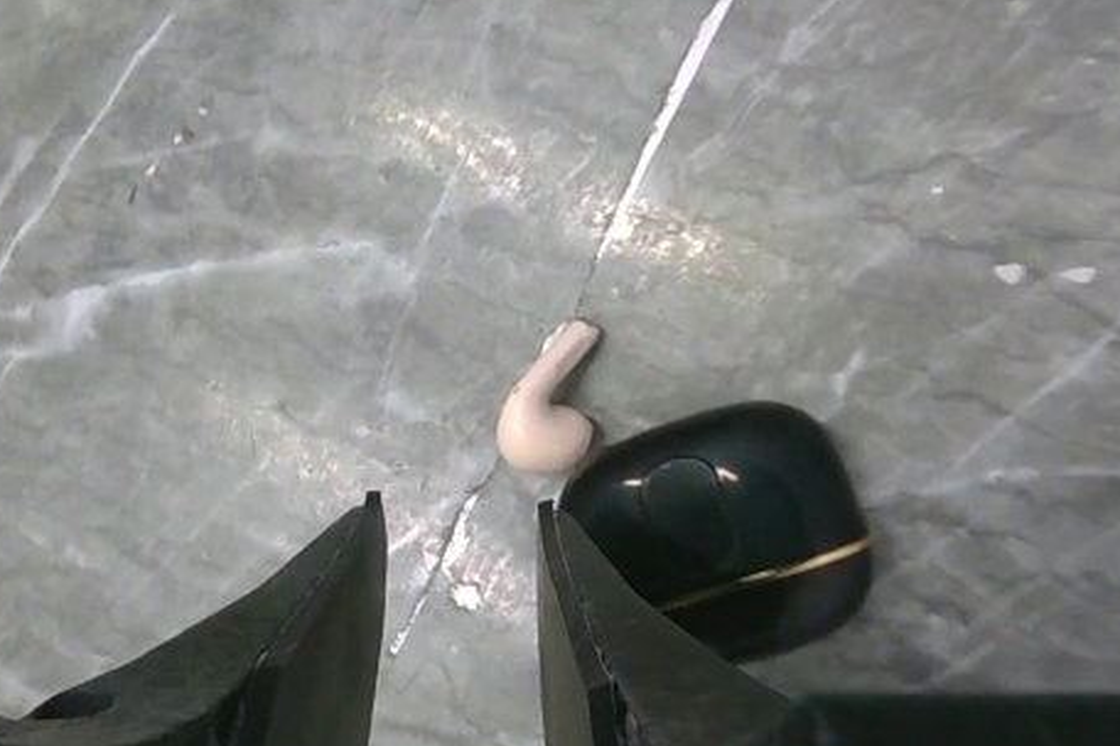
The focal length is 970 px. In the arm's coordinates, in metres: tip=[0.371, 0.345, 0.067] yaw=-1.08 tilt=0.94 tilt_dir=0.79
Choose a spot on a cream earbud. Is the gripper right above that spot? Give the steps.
Cream earbud: pixel (541, 438)
Where the gripper would land: (563, 506)
Error right in the picture ≈ -0.001 m
Error up in the picture ≈ 0.014 m
Picture right, in the arm's axes = (cos(yaw), sin(yaw)) = (cos(-1.08), sin(-1.08)) = (0.471, -0.882)
Picture up, in the arm's axes = (-sin(yaw), cos(yaw)) = (0.882, 0.471)
Move = error right × picture right + error up × picture up = -0.001 × (0.471, -0.882) + 0.014 × (0.882, 0.471) = (0.012, 0.007) m
Goal = tip + move = (0.371, 0.345) + (0.012, 0.007) = (0.383, 0.352) m
Distance to move = √(0.012² + 0.007²) = 0.014 m
Lined up (within 0.02 m)? 0.014 < 0.02, so yes
